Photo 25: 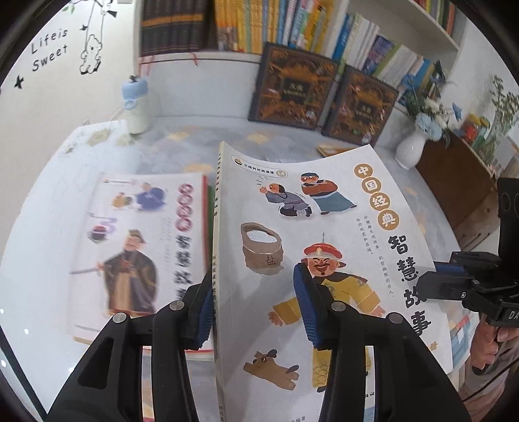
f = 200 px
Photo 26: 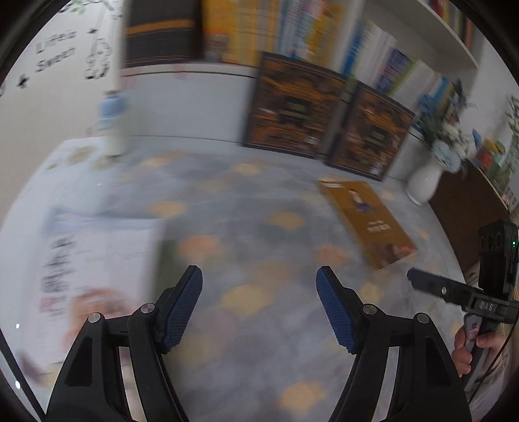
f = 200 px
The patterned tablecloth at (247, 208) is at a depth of 32.6 cm.
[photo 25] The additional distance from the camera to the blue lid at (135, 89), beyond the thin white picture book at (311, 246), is 17.8 cm.
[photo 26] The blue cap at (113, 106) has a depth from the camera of 27.6 cm.
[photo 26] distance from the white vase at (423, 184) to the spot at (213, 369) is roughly 67.0 cm
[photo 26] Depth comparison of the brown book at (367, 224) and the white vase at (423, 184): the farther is the white vase.
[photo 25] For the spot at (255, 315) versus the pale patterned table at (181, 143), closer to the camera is the spot at (255, 315).
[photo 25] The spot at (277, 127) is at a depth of 51.5 cm.
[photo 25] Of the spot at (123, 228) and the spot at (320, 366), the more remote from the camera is the spot at (123, 228).
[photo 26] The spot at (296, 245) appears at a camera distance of 29.5 cm.
